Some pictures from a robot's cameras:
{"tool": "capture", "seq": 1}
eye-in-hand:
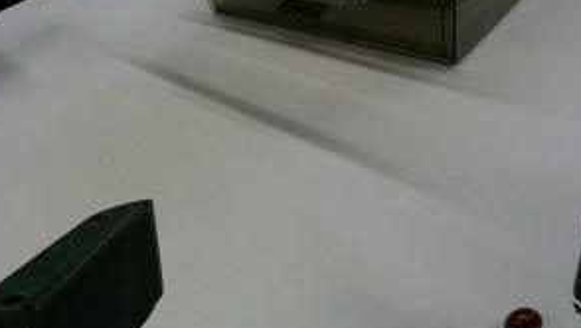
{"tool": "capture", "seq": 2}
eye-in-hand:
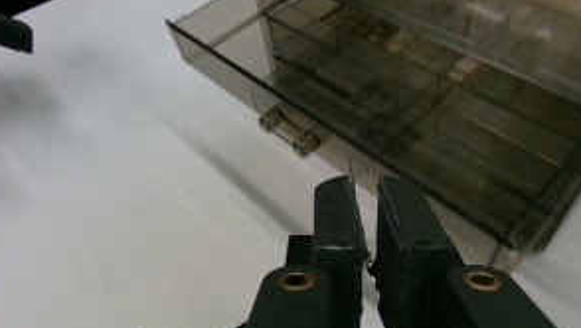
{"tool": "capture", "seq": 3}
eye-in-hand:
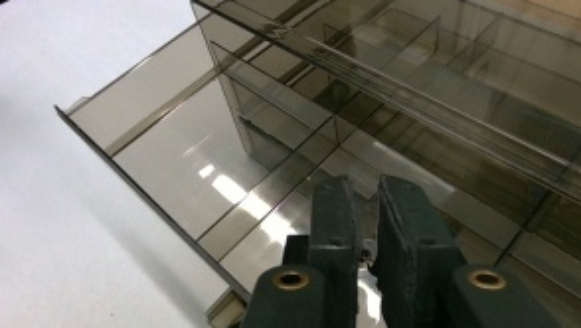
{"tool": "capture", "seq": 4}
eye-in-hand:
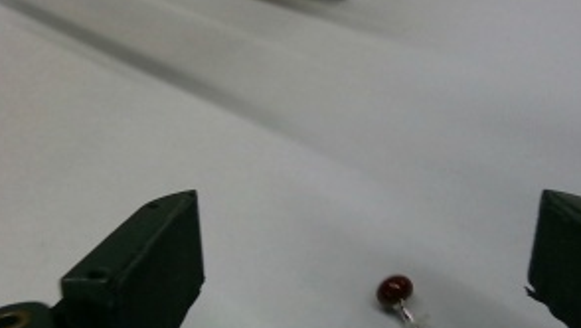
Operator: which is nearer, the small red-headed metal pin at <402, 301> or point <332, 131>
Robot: The small red-headed metal pin at <402, 301>
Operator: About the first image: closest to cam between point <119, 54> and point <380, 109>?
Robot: Point <380, 109>
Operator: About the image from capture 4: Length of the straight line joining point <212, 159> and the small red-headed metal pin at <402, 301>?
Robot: ~9.4 cm
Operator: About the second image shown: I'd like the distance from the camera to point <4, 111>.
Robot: ~39.8 cm
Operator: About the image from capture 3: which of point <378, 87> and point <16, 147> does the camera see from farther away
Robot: Point <16, 147>
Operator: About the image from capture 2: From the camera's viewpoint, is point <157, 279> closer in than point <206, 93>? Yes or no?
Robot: Yes
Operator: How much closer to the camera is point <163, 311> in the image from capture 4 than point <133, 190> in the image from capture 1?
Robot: 15.7 cm
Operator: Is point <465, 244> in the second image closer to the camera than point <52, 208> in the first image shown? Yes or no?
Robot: Yes
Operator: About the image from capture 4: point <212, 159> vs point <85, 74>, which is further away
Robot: Point <85, 74>
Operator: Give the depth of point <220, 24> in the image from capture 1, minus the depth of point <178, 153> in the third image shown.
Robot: 9.1 cm
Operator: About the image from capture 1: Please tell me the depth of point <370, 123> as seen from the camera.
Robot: ~22.2 cm
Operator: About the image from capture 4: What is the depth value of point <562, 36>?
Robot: ~18.0 cm
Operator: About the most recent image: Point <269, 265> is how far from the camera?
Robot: ~14.6 cm
